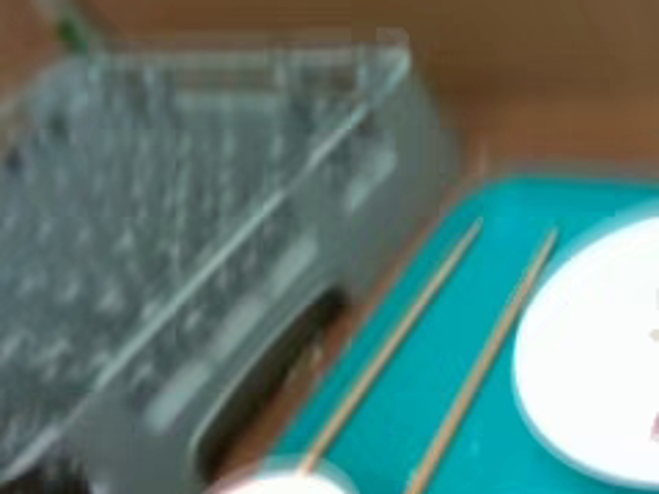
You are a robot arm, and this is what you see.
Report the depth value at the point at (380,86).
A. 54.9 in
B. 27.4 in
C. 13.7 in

B

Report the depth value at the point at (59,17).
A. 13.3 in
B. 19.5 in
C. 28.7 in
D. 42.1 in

D

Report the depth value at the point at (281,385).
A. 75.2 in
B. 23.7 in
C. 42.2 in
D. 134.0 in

B

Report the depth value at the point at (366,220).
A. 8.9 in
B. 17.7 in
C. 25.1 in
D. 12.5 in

C

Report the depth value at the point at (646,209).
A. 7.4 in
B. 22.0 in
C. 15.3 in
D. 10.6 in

B

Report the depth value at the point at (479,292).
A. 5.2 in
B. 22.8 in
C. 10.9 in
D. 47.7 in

B

